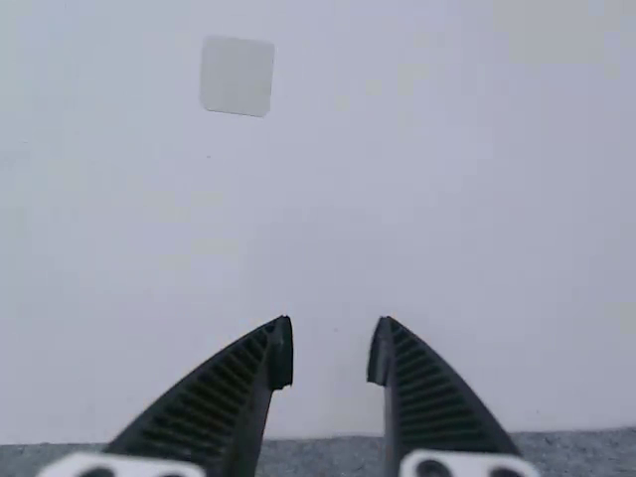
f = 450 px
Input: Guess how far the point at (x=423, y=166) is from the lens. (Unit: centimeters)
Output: 40.3cm
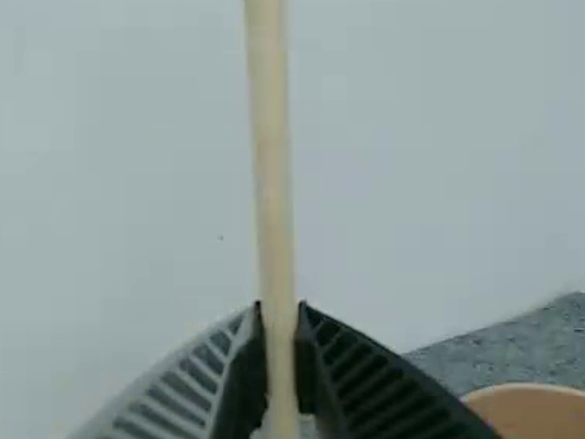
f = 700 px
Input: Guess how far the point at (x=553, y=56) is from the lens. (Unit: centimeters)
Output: 58.3cm
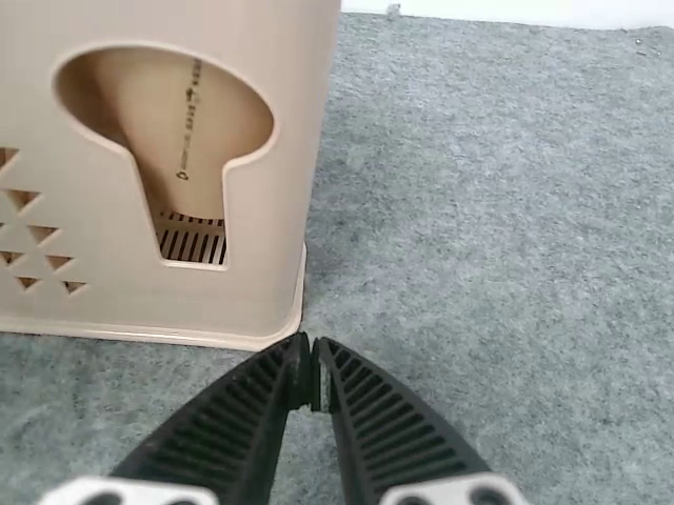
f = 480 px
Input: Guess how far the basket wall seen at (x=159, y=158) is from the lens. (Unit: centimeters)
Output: 12.2cm
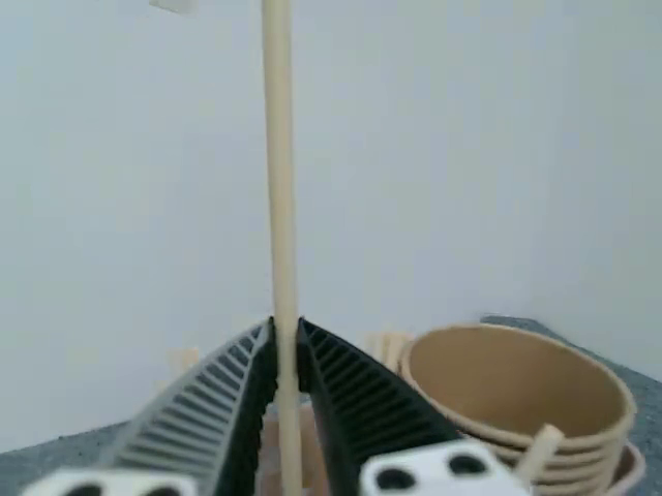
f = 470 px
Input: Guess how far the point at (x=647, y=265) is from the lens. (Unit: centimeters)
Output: 59.7cm
